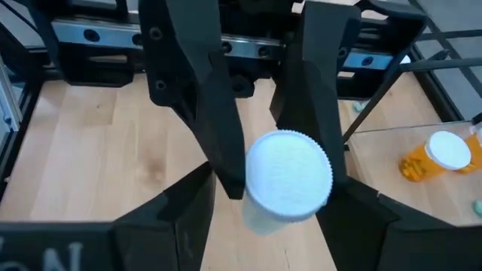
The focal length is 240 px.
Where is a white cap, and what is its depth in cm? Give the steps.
Location: (288, 168)
Opposite edges: (289, 131), (289, 221)
Span in pixels = 221 - 131 = 90 px
Actual span ≈ 2.5 cm
Depth = focal length · actual span / span in pixels = 240 · 2.5 / 90 = 6.7 cm
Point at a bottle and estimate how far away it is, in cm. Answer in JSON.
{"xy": [440, 155], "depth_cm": 27.0}
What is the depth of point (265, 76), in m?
0.143
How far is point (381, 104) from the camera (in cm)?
43.9
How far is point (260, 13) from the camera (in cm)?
11.6
